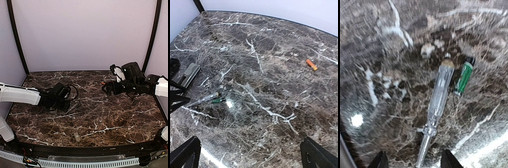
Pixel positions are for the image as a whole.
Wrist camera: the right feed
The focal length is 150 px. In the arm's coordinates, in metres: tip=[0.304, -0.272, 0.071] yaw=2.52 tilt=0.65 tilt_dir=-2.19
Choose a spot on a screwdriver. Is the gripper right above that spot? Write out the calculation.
Screwdriver: at (438, 98)
Where the gripper would land: (414, 142)
Gap right in the picture ≈ 0.025 m
Gap up in the picture ≈ 0.044 m
Picture right, in the arm's axes = (cos(yaw), sin(yaw)) = (cos(2.52), sin(2.52)) = (-0.813, 0.582)
Picture up, in the arm's axes = (-sin(yaw), cos(yaw)) = (-0.582, -0.813)
Move = gap right × picture right + gap up × picture up = 0.025 × (-0.813, 0.582) + 0.044 × (-0.582, -0.813) = (-0.046, -0.021) m
New position = tip + move = (0.304, -0.272) + (-0.046, -0.021) = (0.258, -0.293) m
Distance to move = √((-0.046)² + (-0.021)²) = 0.051 m
Lined up (within 0.02 m)? 0.051 ≥ 0.02, so no
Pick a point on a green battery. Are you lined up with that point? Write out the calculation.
Green battery: at (464, 76)
Where the gripper would land: (414, 142)
Gap right in the picture ≈ 0.051 m
Gap up in the picture ≈ 0.063 m
Picture right, in the arm's axes = (cos(yaw), sin(yaw)) = (cos(2.52), sin(2.52)) = (-0.813, 0.582)
Picture up, in the arm's axes = (-sin(yaw), cos(yaw)) = (-0.582, -0.813)
Move = gap right × picture right + gap up × picture up = 0.051 × (-0.813, 0.582) + 0.063 × (-0.582, -0.813) = (-0.078, -0.022) m
New position = tip + move = (0.304, -0.272) + (-0.078, -0.022) = (0.226, -0.294) m
Distance to move = √((-0.078)² + (-0.022)²) = 0.081 m
Lined up (within 0.02 m)? 0.081 ≥ 0.02, so no
